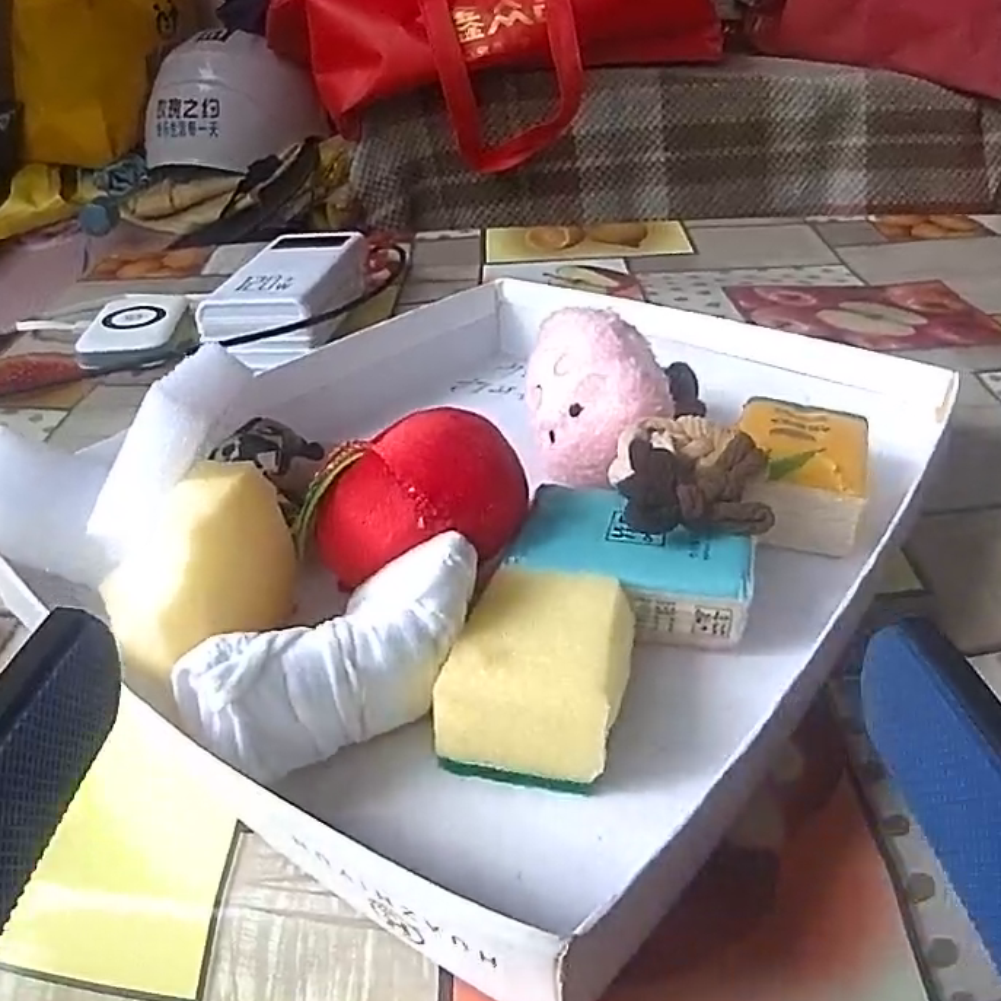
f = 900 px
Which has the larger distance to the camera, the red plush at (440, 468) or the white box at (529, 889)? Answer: the red plush
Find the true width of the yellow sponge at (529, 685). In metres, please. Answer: 0.045 metres
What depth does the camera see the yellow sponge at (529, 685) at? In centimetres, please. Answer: 21.2 centimetres
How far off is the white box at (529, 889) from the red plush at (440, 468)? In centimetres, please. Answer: 12.2 centimetres
